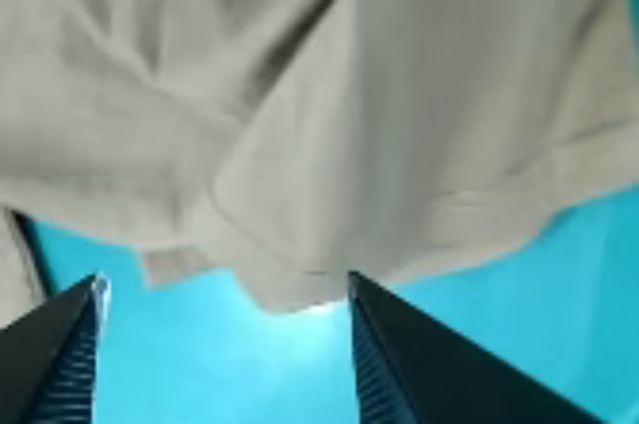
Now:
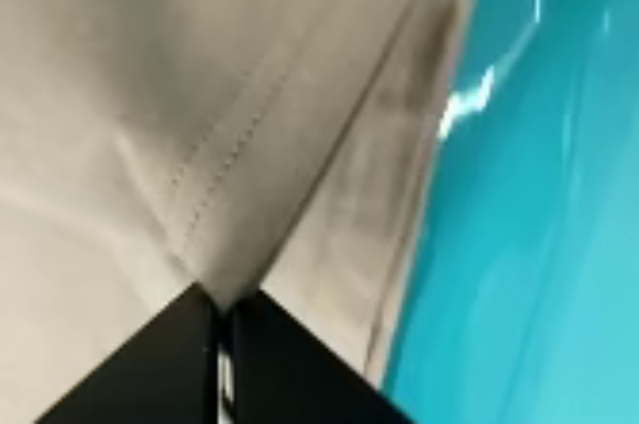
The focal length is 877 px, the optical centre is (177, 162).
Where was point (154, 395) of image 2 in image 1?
on the gripper
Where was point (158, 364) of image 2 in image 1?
on the gripper
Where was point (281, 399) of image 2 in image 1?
on the gripper
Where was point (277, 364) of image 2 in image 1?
on the gripper
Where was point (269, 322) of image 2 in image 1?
on the gripper
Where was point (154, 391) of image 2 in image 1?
on the gripper
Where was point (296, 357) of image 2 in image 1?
on the gripper
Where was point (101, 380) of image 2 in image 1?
on the gripper
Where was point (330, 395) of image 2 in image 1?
on the gripper
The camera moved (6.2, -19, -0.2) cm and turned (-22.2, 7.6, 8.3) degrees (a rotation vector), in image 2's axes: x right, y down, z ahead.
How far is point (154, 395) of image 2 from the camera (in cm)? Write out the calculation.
Same point in image 1: it moves with the camera, so can't triangulate
Depth ~ 11.5 cm
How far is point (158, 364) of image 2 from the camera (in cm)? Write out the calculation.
Same point in image 1: it moves with the camera, so can't triangulate
Depth ~ 12.5 cm
